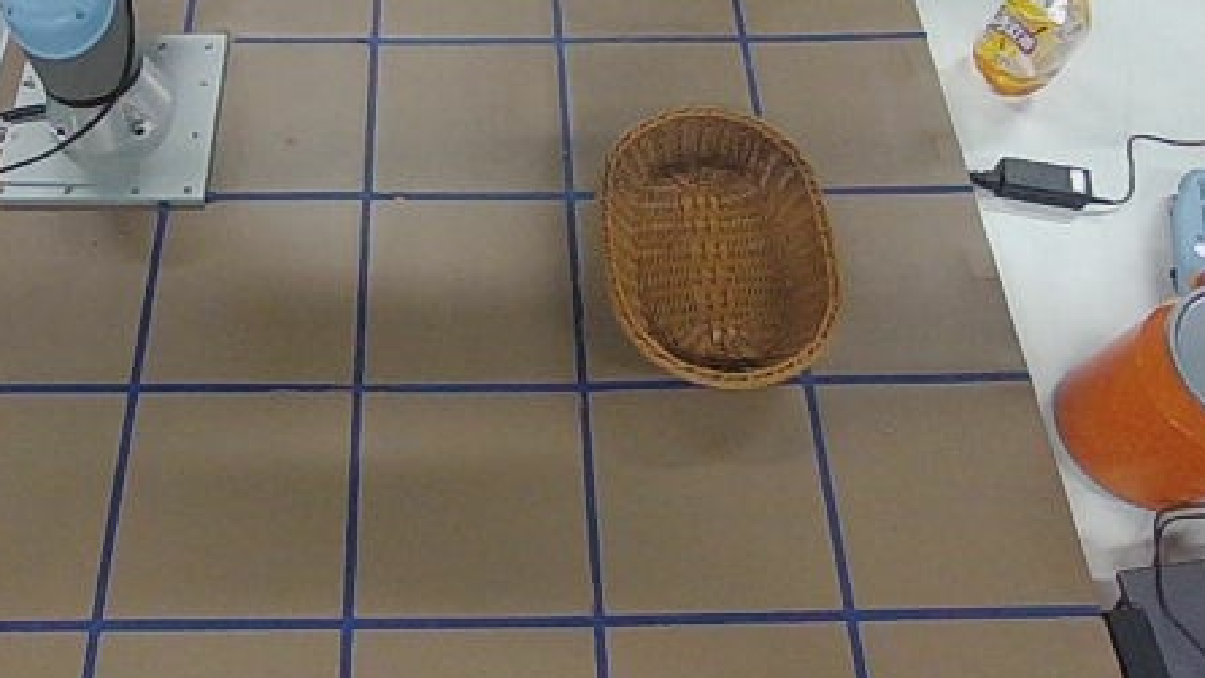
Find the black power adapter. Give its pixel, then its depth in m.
(1060, 185), 1.252 m
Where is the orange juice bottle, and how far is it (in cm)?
(1036, 22), 126.4 cm
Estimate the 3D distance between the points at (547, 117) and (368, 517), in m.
0.53
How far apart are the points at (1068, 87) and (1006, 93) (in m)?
0.10
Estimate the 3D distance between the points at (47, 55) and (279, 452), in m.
0.48
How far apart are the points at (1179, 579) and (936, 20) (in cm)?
79.1
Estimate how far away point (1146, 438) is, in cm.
97.4
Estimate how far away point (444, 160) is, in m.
1.21
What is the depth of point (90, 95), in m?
1.11
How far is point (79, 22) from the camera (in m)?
1.02
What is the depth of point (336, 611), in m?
0.95
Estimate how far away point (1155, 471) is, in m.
0.99
